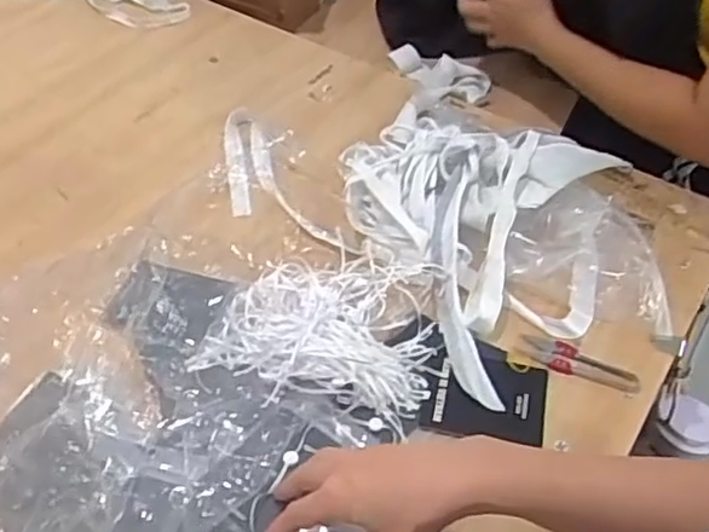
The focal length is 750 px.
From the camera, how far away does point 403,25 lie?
1012 mm

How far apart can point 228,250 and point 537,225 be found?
28.8 cm

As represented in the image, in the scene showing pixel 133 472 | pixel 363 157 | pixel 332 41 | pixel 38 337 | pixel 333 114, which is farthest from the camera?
pixel 332 41

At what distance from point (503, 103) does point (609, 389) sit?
43.5 centimetres

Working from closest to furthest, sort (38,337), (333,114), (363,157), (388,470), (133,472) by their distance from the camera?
(388,470) → (133,472) → (38,337) → (363,157) → (333,114)

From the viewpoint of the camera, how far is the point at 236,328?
63.8 cm

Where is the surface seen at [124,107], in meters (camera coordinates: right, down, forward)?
(-0.261, -0.180, 0.847)

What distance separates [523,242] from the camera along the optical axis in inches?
26.41

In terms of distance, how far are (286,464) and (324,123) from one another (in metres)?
0.40

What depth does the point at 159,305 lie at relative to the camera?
64.2cm

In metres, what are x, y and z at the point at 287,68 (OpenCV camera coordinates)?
(-0.081, -0.240, 0.906)

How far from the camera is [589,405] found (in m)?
0.61

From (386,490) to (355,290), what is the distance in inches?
9.63

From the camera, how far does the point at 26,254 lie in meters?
0.71

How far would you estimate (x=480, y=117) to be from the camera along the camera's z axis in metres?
0.84

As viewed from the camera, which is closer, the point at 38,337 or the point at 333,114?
the point at 38,337

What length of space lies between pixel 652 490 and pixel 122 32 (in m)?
0.81

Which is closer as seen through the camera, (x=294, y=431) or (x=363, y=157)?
(x=294, y=431)

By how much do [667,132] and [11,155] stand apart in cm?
69.3

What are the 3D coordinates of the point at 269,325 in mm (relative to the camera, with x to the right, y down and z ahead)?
(-73, 51, 636)

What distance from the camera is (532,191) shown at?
71.0 cm

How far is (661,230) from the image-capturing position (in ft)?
2.37
